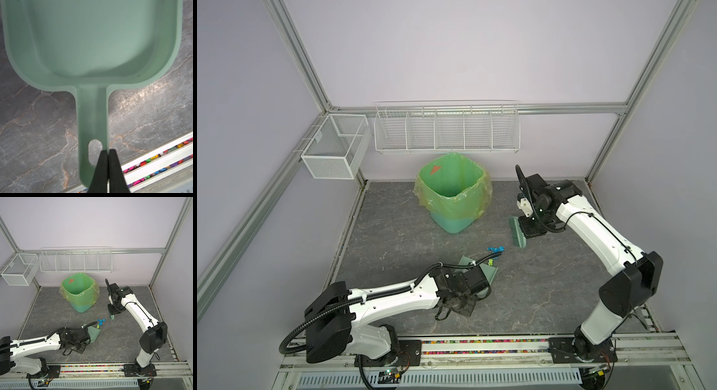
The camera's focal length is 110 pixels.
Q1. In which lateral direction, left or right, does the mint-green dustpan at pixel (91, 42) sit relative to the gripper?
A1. Left

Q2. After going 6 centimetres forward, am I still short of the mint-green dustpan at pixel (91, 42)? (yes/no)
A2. Yes

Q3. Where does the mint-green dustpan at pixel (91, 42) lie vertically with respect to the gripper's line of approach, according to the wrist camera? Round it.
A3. Up: 8 centimetres

